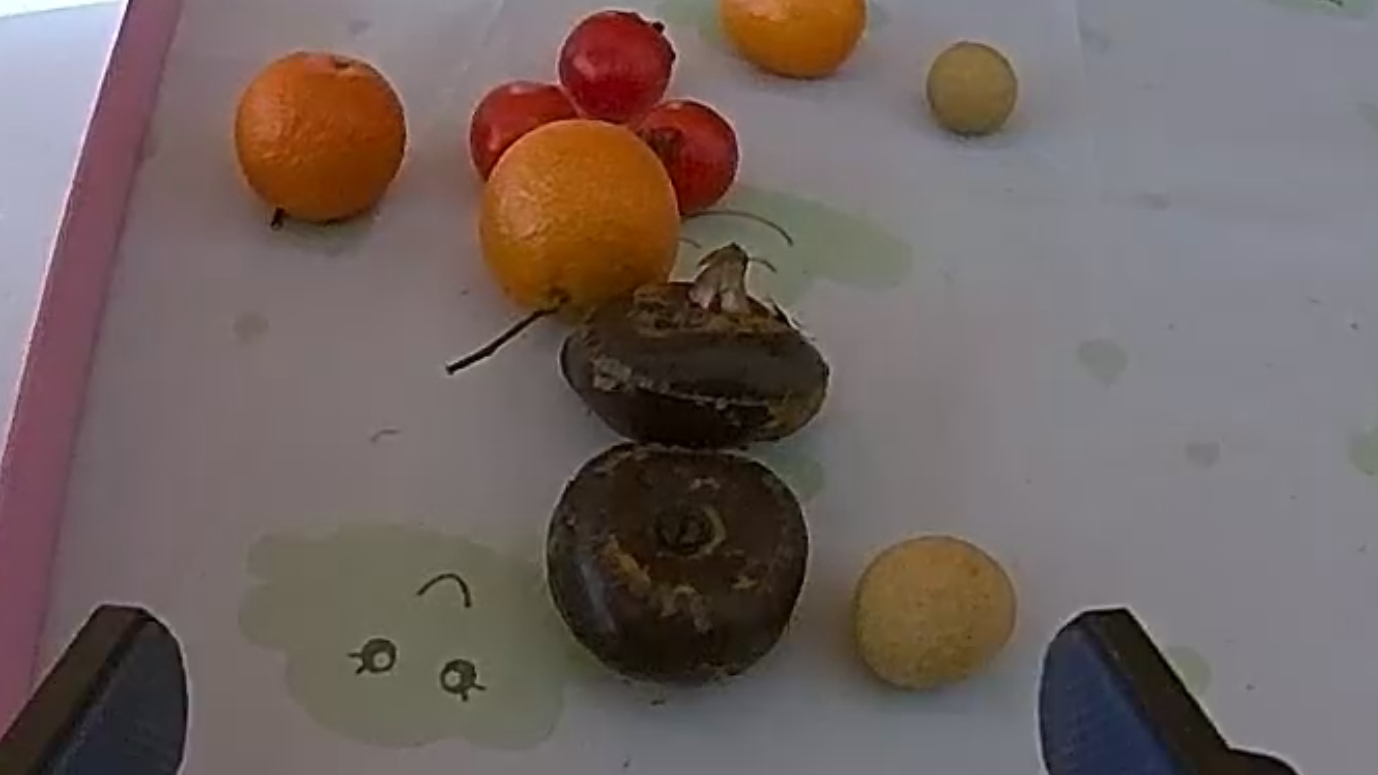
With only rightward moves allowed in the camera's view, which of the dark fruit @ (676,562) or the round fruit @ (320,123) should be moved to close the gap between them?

the round fruit

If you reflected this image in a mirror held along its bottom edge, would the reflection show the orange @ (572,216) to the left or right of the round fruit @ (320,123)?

right

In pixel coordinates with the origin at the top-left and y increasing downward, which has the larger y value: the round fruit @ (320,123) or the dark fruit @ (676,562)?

the dark fruit

